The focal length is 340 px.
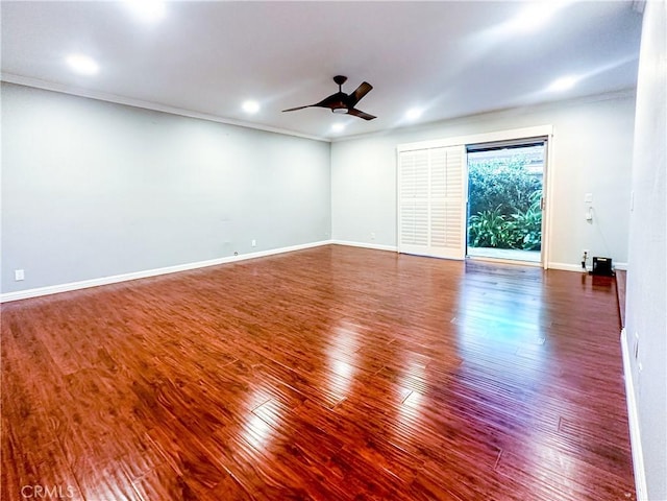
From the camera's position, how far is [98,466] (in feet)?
5.11

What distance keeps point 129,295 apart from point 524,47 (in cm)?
525

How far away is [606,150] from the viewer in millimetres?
4910

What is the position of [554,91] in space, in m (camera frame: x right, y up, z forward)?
(3.09, 2.22, 4.71)

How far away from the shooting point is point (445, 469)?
151 centimetres

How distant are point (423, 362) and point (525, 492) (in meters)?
1.10

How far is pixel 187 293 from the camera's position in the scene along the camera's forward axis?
4348 mm

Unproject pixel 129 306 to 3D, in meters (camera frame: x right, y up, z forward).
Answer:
(-2.35, -0.64, 3.89)

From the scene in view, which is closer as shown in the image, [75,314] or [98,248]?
[75,314]

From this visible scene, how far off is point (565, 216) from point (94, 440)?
6.23 metres

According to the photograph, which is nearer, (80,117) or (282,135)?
(80,117)

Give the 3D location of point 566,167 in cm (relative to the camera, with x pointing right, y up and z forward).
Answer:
(361, 129, 523)

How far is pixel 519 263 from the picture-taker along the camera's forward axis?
5.79 meters

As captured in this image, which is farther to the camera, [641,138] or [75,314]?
[75,314]

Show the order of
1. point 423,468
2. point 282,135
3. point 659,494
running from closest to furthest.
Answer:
point 659,494, point 423,468, point 282,135

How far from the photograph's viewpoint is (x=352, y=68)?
12.4ft

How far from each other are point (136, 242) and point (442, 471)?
5.21m

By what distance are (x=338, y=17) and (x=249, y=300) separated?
3004 mm

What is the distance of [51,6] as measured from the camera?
258cm

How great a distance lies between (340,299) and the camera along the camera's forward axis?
4043 millimetres

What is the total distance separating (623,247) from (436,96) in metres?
3.50

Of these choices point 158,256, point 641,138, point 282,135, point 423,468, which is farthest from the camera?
point 282,135

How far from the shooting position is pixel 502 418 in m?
1.85
